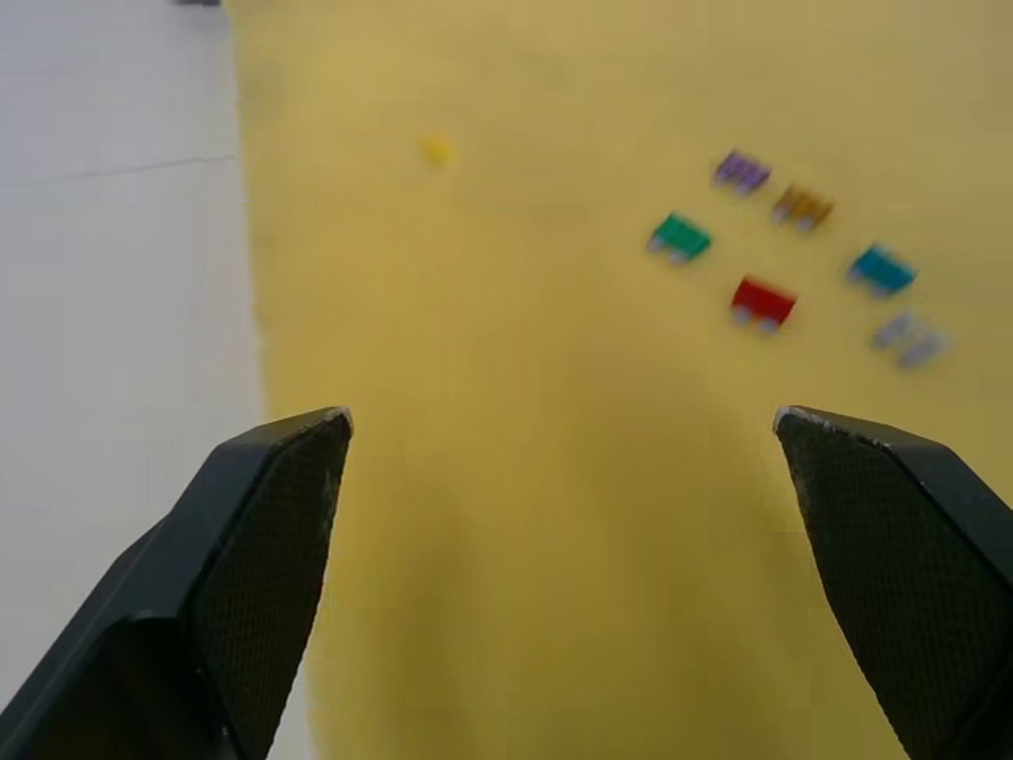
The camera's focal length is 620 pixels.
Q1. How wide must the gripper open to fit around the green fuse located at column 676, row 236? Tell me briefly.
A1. About 1.8 centimetres across.

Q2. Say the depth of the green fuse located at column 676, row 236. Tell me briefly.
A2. 22.4 centimetres from the camera.

